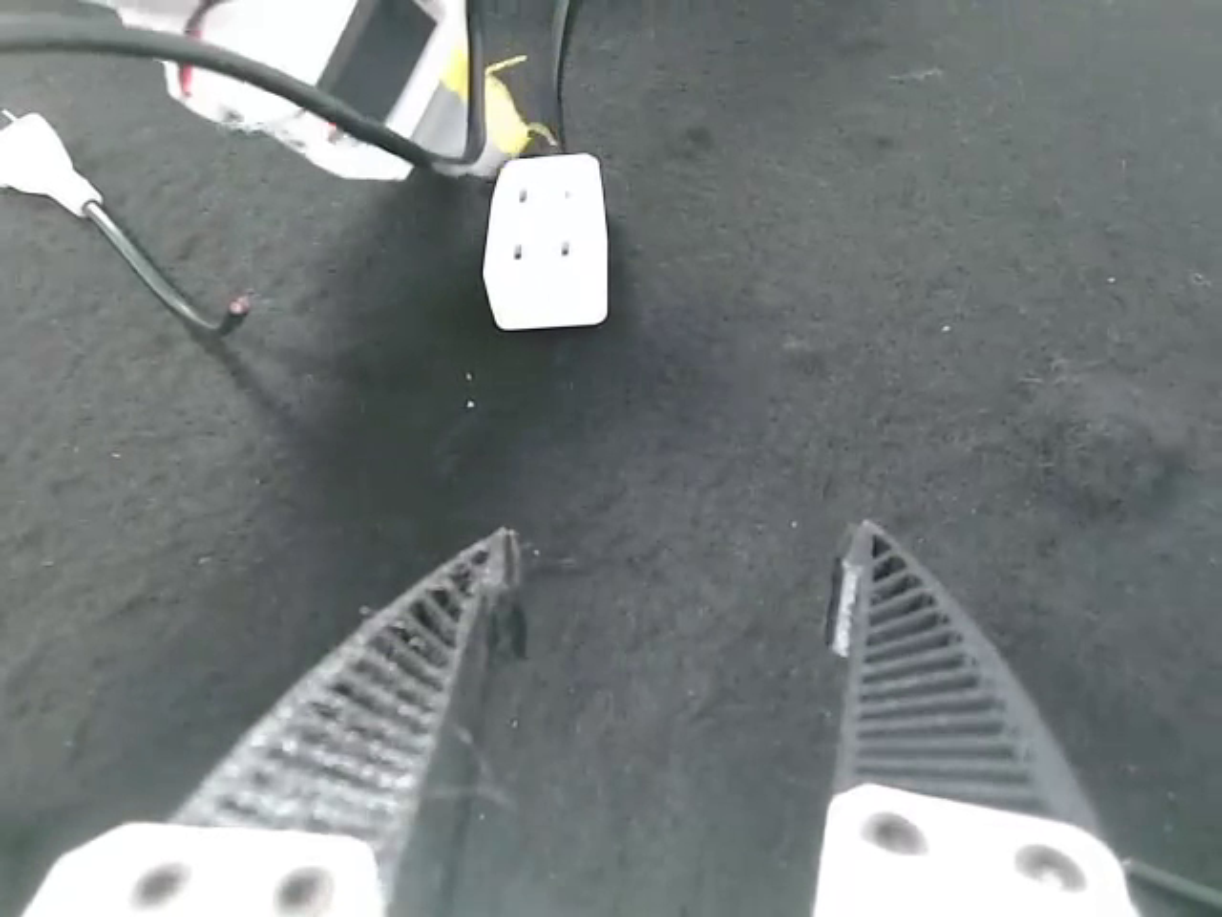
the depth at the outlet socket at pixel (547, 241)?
21.9 centimetres
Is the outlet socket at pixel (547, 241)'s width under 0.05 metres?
Yes
